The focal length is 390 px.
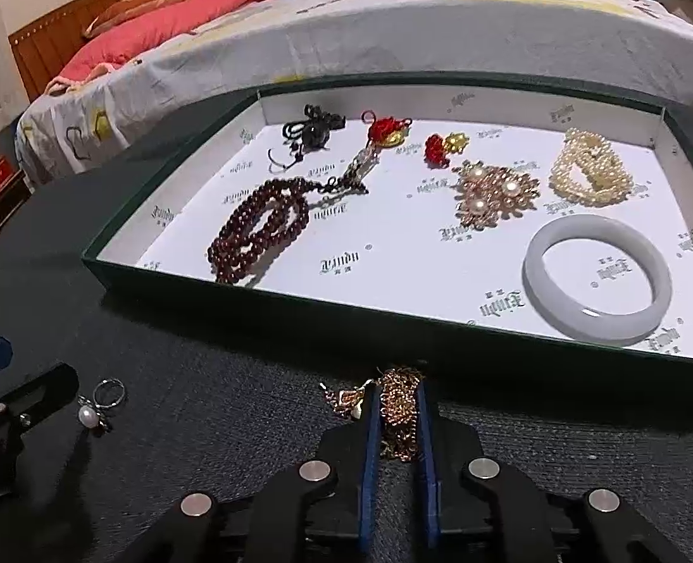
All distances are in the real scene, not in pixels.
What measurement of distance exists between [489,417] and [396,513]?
45 millimetres

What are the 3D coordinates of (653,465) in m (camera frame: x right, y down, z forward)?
(0.101, 0.062, 0.089)

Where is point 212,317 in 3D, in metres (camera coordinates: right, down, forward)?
(-0.061, 0.016, 0.167)

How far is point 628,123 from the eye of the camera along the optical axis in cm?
19.9

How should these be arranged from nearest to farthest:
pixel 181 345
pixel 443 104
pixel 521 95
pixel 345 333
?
pixel 345 333, pixel 181 345, pixel 521 95, pixel 443 104

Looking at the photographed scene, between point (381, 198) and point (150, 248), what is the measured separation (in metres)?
0.15

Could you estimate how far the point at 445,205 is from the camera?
0.643ft

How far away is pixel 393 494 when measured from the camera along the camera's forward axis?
0.360 feet

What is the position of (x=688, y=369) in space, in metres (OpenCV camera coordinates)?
(0.098, 0.025, 0.078)

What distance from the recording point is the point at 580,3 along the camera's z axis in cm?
31.1

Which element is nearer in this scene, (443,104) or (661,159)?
(661,159)

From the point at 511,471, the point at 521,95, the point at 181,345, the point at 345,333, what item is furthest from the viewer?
the point at 521,95

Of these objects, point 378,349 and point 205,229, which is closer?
point 378,349

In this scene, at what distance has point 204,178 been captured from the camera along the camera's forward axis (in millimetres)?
273

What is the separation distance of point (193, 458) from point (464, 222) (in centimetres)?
16.1

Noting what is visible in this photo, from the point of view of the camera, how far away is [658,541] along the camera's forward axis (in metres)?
0.04

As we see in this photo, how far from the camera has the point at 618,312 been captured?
5.10 inches

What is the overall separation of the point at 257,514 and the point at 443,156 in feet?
0.69

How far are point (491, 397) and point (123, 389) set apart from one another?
0.17 m

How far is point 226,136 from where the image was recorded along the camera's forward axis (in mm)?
287

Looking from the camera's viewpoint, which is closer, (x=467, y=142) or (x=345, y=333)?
(x=345, y=333)

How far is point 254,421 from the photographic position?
0.456 feet

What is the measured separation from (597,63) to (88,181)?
23.56 inches
